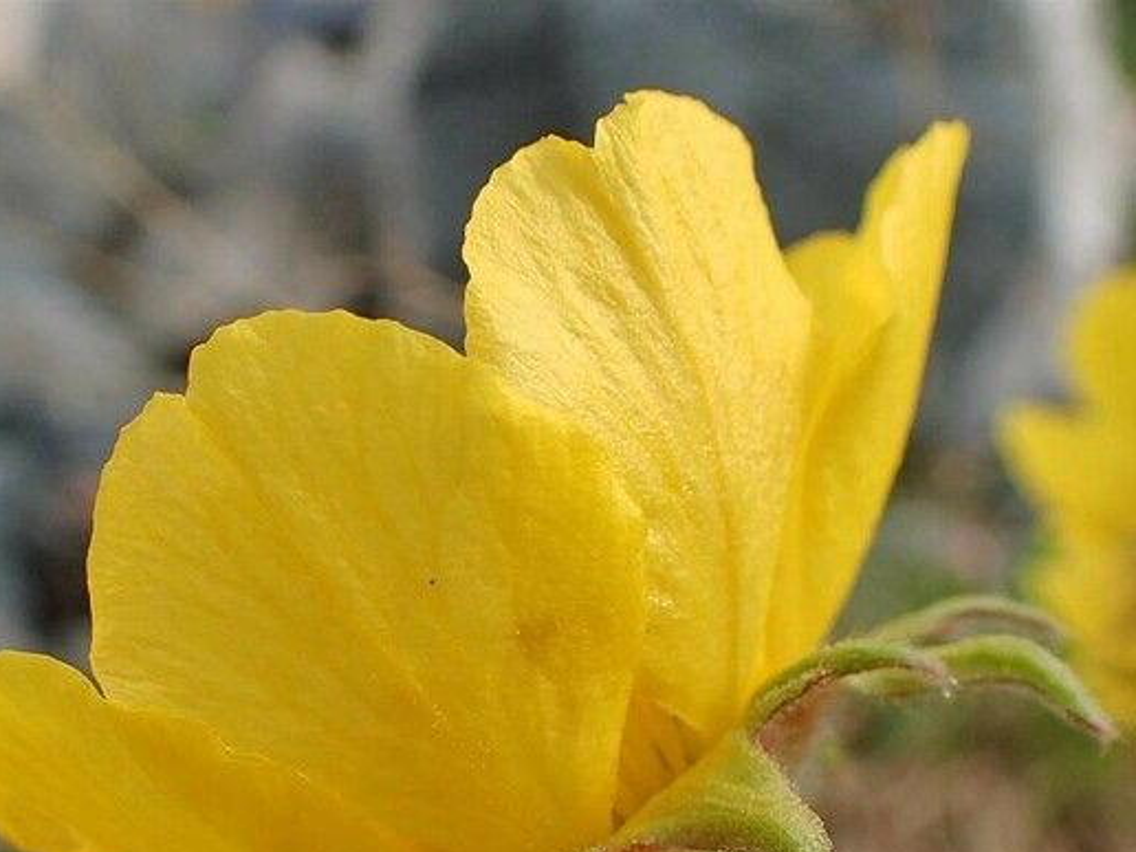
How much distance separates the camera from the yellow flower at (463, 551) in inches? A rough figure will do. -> 3 inches
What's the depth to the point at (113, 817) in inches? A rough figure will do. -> 3 inches
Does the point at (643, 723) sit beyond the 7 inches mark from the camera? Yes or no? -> no
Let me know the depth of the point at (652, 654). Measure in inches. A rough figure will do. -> 3 inches
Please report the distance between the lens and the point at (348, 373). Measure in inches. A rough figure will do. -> 3 inches
